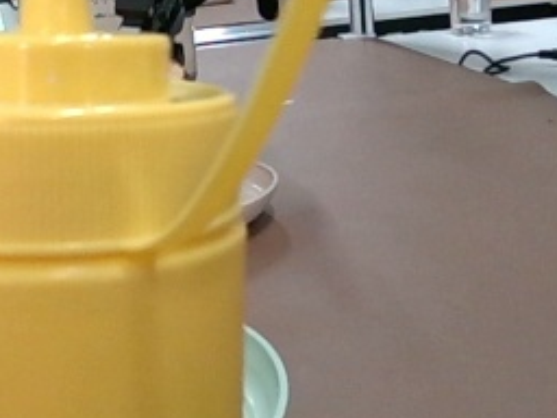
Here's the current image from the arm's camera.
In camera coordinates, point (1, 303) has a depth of 11.6 centimeters.
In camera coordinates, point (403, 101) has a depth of 99.7 centimeters.
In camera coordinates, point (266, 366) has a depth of 34.7 centimeters.
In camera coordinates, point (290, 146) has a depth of 82.3 centimeters.
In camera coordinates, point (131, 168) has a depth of 11.7 centimeters.
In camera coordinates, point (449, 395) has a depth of 36.5 centimeters.
